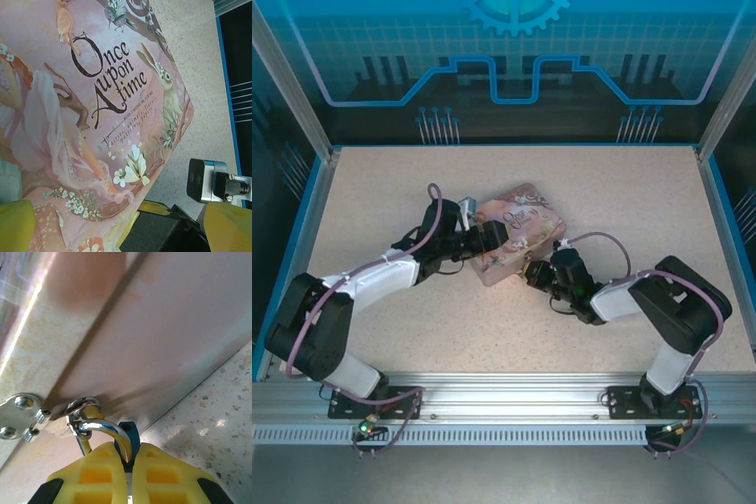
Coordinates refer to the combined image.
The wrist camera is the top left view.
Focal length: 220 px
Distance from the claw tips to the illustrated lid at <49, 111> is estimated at 2.5 inches.
